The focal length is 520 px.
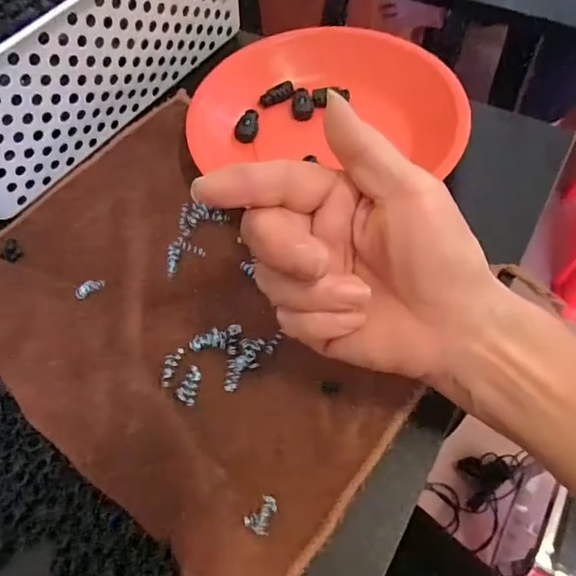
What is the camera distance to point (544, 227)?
1200 millimetres

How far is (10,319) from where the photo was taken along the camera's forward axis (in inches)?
12.00

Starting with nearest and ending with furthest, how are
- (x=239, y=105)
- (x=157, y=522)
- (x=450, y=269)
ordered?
(x=450, y=269) → (x=157, y=522) → (x=239, y=105)

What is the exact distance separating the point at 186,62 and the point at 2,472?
32.2 centimetres

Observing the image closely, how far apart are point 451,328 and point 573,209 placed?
1.06 m

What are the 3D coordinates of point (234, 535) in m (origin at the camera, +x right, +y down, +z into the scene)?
(-0.026, 0.120, 0.254)

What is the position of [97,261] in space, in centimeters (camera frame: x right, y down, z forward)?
(-12.7, -1.8, 34.7)

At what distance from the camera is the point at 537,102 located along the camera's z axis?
515 mm

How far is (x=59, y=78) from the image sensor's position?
33.1 centimetres

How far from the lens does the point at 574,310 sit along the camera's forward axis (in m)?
1.10

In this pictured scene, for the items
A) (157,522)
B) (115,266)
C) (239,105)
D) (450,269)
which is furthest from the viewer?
(239,105)

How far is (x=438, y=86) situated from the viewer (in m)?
0.38

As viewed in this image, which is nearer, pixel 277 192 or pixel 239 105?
pixel 277 192

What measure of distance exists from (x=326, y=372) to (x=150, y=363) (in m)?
0.10

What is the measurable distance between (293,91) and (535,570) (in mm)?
613

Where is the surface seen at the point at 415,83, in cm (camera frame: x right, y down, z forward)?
(9.4, -15.2, 38.6)

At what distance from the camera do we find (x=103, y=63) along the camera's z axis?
0.35 meters

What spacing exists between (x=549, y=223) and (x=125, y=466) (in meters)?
1.17

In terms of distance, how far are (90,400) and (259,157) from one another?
0.21 meters

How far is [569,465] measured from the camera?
237 millimetres

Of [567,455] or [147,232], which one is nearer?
[567,455]

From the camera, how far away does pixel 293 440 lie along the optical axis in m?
0.28

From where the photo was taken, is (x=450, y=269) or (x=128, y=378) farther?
(x=128, y=378)
